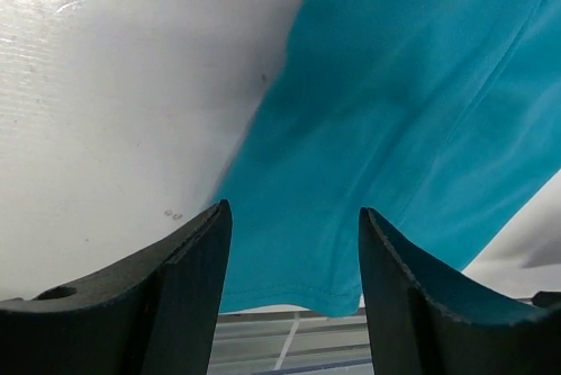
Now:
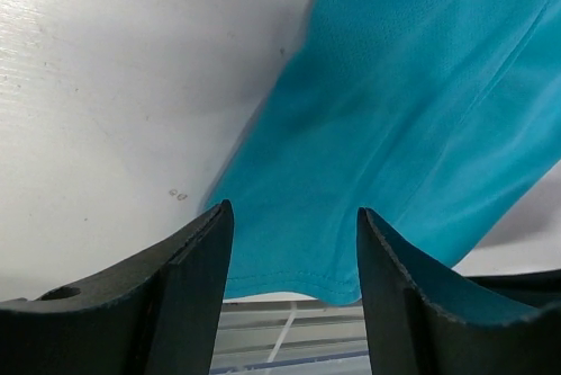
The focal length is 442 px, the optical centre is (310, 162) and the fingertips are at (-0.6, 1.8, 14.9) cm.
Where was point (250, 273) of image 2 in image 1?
[246, 287]
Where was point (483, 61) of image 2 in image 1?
[466, 78]
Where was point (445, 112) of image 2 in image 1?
[430, 130]
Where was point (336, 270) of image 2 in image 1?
[332, 284]
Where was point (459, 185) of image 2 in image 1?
[455, 197]
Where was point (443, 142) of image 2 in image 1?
[431, 159]
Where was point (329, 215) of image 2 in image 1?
[323, 230]
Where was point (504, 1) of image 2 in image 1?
[482, 21]
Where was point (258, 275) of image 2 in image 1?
[254, 289]
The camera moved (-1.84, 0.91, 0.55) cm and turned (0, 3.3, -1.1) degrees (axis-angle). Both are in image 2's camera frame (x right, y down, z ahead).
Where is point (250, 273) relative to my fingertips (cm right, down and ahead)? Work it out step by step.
Match in image 1: (246, 287)
Lens distortion: small
Without the rotation = (246, 287) rotated by (0, -3.3, 1.1) degrees = (217, 287)
Disparity in x = 217 − 250 = -33 px
Pixels from centre = 217 − 310 = -93 px
Depth = (focal length × move right − pixels from centre × move ahead) ÷ disparity = (442 × (-1.84) − (-93) × 0.55) ÷ (-33) = (-813.28 − (-51.15)) ÷ (-33) = -762.13 ÷ (-33) = 23.1 cm
Right of the camera = (x − centre x) × depth ÷ focal length = (250 − 310) × 23.1 ÷ 442 = -3.1 cm
Down from the camera = (y − centre y) × depth ÷ focal length = (273 − 162) × 23.1 ÷ 442 = 5.8 cm
Offset = (right, down, depth) − fingertips = (-3.1, 5.8, 23.1) − (-0.6, 1.8, 14.9) = (-2.5, 4.0, 8.2) cm
Would the fingertips close on that exact spot? no
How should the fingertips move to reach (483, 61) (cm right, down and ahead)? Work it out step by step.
Match in image 1: (466, 78)
Lens distortion: small
Without the rotation = (466, 78) rotated by (0, -3.3, 1.1) degrees = (439, 82)
Disparity in x = 439 − 483 = -44 px
Pixels from centre = 439 − 310 = 129 px
Depth = (focal length × move right − pixels from centre × move ahead) ÷ disparity = (442 × (-1.84) − 129 × 0.55) ÷ (-44) = (-813.28 − 70.95) ÷ (-44) = -884.23 ÷ (-44) = 20.1 cm
Right of the camera = (x − centre x) × depth ÷ focal length = (483 − 310) × 20.1 ÷ 442 = 7.9 cm
Down from the camera = (y − centre y) × depth ÷ focal length = (61 − 162) × 20.1 ÷ 442 = -4.6 cm
Offset = (right, down, depth) − fingertips = (7.9, -4.6, 20.1) − (-0.6, 1.8, 14.9) = (8.5, -6.4, 5.2) cm
Would the fingertips close on that exact spot? no
